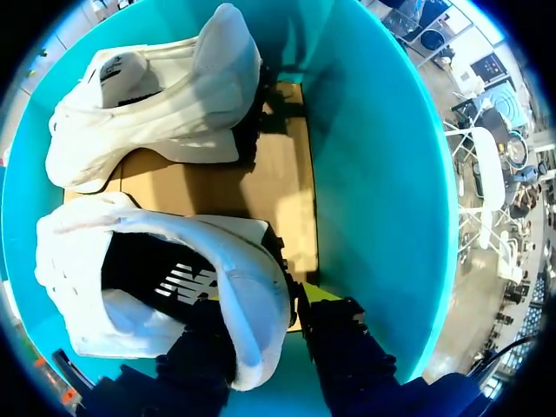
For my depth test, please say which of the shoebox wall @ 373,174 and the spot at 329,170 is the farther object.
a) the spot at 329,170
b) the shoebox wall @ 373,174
a
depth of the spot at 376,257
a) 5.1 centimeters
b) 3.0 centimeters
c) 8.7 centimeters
c
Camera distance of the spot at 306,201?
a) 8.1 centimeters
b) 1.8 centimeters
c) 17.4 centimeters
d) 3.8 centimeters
c
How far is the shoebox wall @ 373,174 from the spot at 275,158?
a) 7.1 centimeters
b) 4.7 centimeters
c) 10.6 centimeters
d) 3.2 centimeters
c
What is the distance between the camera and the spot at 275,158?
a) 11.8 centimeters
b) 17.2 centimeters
b
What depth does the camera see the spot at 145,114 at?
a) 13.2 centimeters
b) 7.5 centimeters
b
